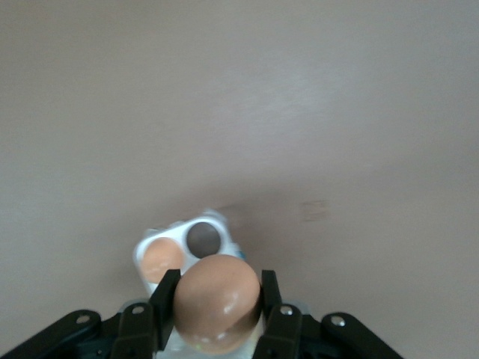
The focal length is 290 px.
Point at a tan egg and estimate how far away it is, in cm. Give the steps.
Position in the image: (163, 254)
Edge pixels: (141, 271), (179, 246)
Size in pixels = √((179 − 141)² + (271 − 246)²) = 45 px
Physical size ≈ 4.3 cm
Distance from the camera = focal length × physical size ÷ size in pixels = 290 × 4.3 ÷ 45 = 27.7 cm
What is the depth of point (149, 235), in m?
0.33
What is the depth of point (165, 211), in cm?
33.5
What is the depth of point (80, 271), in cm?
34.6
